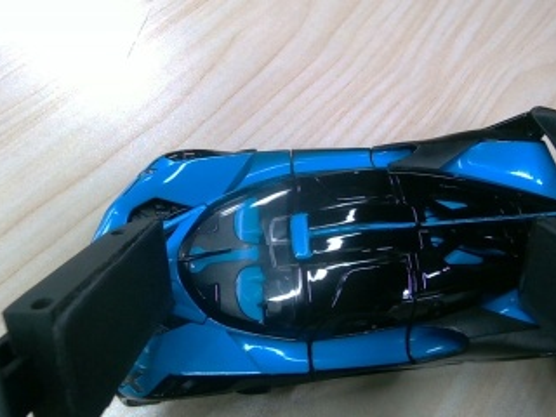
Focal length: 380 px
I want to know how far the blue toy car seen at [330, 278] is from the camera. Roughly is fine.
Around 9 centimeters.
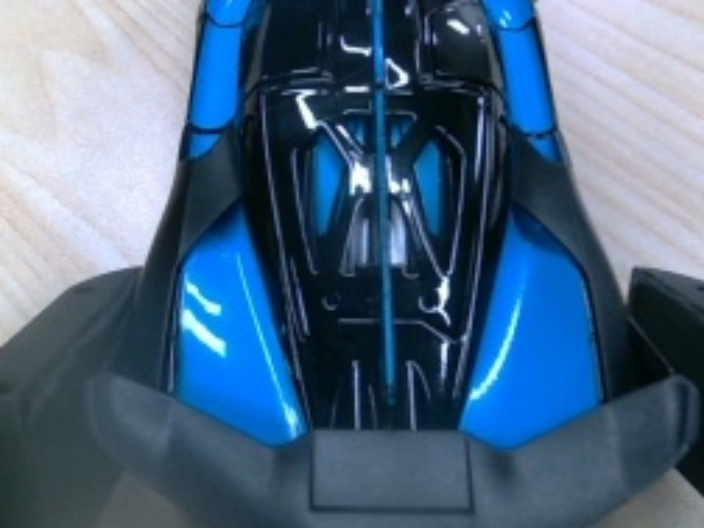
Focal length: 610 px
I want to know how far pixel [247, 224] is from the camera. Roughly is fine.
Around 7 centimeters.
